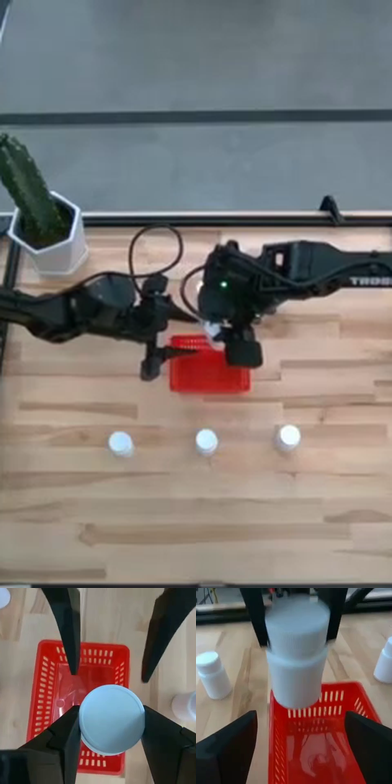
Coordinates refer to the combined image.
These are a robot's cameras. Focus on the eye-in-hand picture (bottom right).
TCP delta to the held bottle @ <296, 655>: 0 cm left, 4 cm up, 0 cm back
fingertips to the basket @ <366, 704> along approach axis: 8 cm
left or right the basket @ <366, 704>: right
